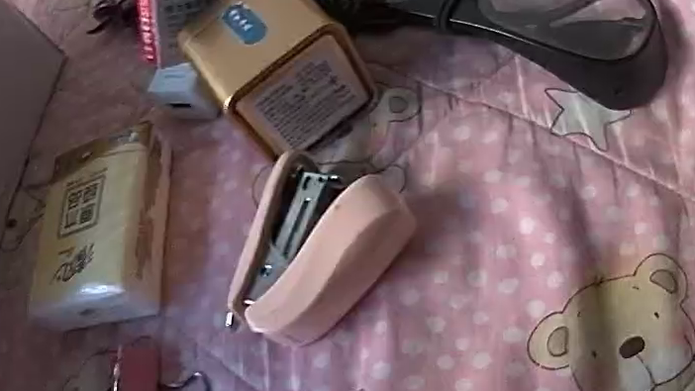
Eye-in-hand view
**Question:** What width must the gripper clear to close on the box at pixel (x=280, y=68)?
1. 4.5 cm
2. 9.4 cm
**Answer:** 1

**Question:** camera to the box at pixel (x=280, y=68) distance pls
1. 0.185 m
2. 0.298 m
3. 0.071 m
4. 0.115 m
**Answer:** 1

